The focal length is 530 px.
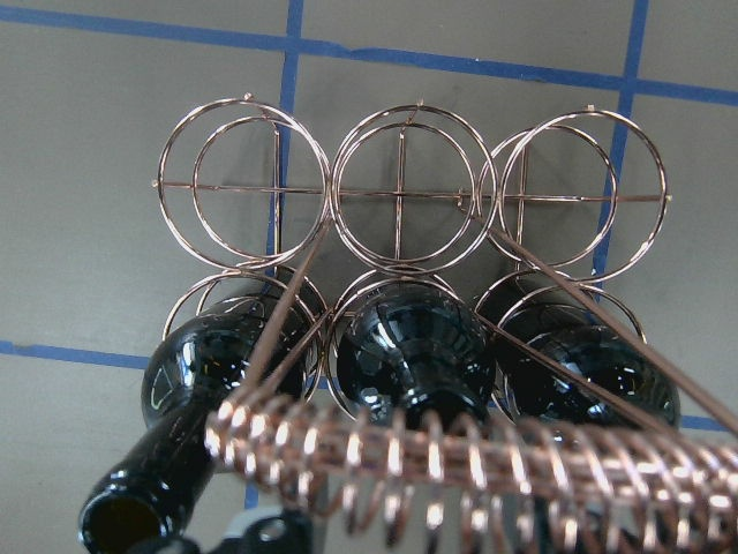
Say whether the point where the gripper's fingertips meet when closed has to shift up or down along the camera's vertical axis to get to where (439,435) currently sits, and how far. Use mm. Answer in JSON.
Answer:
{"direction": "up", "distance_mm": 36}

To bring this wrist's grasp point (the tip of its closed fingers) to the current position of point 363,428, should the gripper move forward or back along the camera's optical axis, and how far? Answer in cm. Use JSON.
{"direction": "back", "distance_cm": 8.4}

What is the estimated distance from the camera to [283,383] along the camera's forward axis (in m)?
0.233

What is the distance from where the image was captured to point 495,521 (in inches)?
4.10

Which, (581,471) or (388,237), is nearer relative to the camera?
(581,471)

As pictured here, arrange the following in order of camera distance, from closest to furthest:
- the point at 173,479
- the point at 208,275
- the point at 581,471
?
the point at 581,471 < the point at 173,479 < the point at 208,275

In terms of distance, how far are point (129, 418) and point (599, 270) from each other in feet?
1.216

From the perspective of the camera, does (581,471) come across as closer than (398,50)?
Yes

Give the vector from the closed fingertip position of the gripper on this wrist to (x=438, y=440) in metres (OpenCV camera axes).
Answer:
(-0.002, -0.036, -0.082)

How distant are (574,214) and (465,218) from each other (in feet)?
0.260

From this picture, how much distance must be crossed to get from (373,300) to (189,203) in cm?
21.7

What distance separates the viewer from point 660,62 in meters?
0.368

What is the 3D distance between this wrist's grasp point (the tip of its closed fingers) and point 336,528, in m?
0.053

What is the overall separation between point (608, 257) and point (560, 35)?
16.0 centimetres

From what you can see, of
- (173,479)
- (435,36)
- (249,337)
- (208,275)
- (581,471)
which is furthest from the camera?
(208,275)

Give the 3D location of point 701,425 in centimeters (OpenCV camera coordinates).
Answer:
(24.9, 11.6, 40.6)

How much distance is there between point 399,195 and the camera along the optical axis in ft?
1.245

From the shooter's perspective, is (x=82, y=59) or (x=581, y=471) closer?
(x=581, y=471)

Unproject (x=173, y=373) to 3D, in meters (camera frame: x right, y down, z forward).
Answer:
(-0.087, 0.043, 0.228)

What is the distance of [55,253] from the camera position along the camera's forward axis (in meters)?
0.390

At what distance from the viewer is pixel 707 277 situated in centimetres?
39.0

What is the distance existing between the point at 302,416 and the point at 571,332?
0.183m

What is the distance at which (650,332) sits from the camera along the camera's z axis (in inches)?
15.63

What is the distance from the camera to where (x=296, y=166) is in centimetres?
38.0

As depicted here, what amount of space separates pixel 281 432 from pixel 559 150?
1.153 ft

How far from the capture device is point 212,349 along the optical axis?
232 mm

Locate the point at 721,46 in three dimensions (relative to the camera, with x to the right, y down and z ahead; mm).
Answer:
(239, -157, 366)
